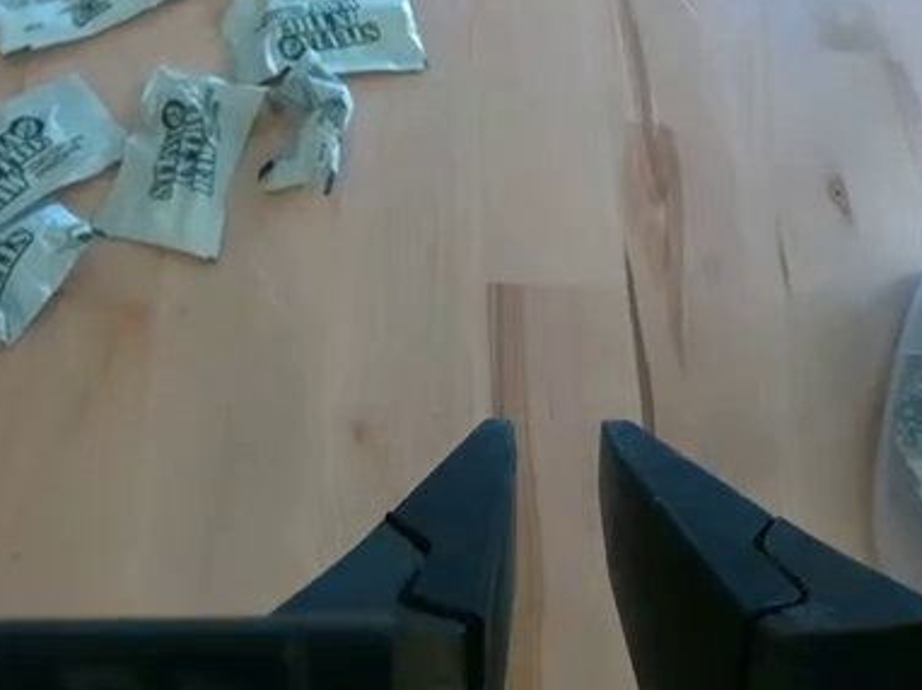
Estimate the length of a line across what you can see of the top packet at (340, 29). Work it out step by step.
Physical size ≈ 5.8 cm
Edge pixels: (228, 37), (416, 25)
Size in pixels = √((416 - 228)² + (37 - 25)²) = 188 px
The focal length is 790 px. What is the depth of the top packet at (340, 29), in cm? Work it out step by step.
Distance from the camera = focal length × physical size / size in pixels = 790 × 5.8 / 188 = 24.4 cm
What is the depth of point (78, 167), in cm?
20.9
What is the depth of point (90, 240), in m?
0.203
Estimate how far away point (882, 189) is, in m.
0.279
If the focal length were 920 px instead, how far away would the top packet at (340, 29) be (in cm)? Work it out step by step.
Distance from the camera = focal length × physical size / size in pixels = 920 × 5.8 / 188 = 28.4 cm
